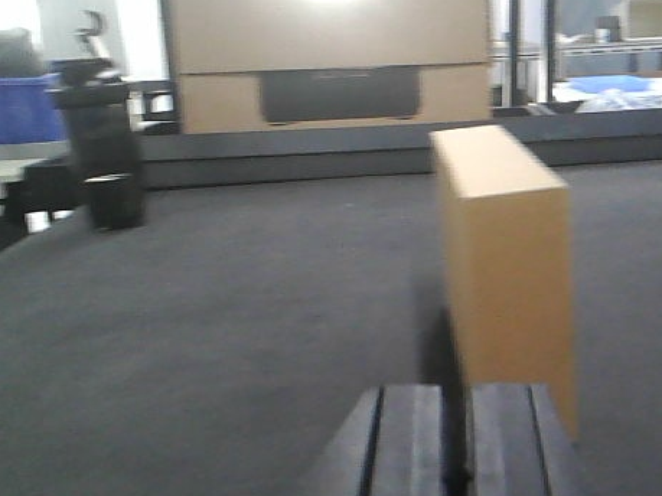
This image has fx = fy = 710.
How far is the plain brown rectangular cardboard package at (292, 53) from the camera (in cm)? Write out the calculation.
Real size ≈ 45.6 cm
Endpoints: (175, 59), (487, 45)
Apparent size = √((487 − 175)² + (59 − 45)²) = 312 px
Distance from the camera = focal length × real size / apparent size = 710 × 45.6 / 312 = 103.8 cm
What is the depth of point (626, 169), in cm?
107.5
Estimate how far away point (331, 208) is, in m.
0.923
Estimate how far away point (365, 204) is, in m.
0.940
